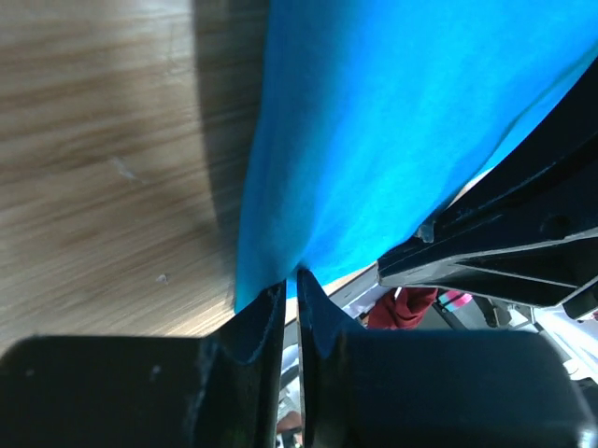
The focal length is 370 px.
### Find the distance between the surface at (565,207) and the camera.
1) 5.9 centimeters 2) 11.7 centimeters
2

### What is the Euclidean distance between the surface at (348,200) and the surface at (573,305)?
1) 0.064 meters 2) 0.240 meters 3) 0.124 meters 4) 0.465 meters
3

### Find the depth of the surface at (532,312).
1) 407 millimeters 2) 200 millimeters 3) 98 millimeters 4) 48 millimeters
1

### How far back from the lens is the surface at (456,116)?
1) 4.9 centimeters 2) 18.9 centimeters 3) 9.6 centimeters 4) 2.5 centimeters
3

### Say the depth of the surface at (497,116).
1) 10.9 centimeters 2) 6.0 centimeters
1

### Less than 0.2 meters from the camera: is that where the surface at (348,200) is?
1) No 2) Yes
2

